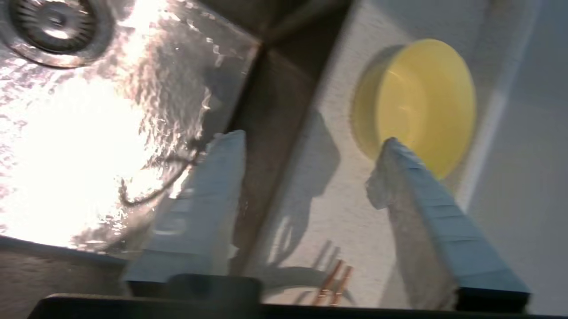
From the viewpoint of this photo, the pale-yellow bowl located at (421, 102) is 29.4 centimeters away.
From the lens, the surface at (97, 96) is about 37.9 centimeters away.
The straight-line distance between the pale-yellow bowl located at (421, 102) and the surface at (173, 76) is 33.1 centimeters.
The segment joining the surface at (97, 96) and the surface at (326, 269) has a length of 36.3 centimeters.
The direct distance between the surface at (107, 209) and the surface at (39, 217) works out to 7.6 centimeters.
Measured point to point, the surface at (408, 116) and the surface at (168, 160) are 32.7 centimeters apart.
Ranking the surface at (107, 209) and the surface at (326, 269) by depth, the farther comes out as the surface at (107, 209).
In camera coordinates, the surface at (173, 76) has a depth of 41.4 centimeters.
